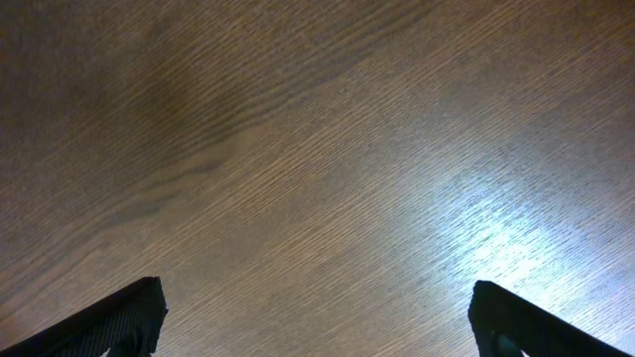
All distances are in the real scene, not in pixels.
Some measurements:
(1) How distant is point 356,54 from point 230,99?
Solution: 86 mm.
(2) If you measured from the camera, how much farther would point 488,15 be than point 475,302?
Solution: 111 mm.
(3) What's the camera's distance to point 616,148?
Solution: 220 mm.
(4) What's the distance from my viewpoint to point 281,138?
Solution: 214 mm.
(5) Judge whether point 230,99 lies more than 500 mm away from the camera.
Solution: Nope.
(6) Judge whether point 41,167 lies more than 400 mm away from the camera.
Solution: Nope.
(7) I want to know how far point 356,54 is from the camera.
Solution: 206 mm.
